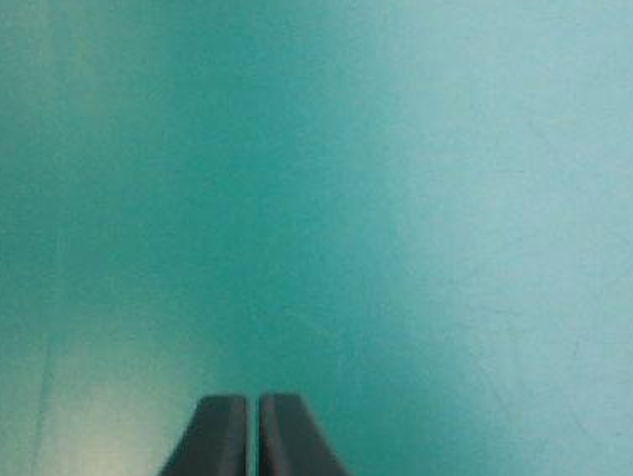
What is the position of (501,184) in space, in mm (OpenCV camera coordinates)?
(71, -21, 328)

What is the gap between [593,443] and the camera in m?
0.307

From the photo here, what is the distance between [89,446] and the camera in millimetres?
329

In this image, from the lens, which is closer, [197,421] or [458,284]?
[197,421]

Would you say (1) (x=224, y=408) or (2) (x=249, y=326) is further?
(2) (x=249, y=326)

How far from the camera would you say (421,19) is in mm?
343

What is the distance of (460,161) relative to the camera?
13.05 inches

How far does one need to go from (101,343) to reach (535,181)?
185 mm

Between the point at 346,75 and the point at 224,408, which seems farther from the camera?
the point at 346,75

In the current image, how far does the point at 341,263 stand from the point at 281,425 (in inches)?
8.93

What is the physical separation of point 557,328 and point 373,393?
7.2cm

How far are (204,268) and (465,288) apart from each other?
0.104m

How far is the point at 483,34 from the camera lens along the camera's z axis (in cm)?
33.9

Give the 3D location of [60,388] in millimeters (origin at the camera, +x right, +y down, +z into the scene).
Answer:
(-106, 62, 335)

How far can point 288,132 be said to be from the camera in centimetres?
34.3

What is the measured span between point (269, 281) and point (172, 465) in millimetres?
238

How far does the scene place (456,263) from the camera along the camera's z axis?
0.325 metres

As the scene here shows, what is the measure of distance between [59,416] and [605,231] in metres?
0.226

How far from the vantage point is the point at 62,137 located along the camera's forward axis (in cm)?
35.5

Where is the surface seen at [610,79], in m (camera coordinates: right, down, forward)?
(0.112, -0.061, 0.330)

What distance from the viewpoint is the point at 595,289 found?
0.317 meters
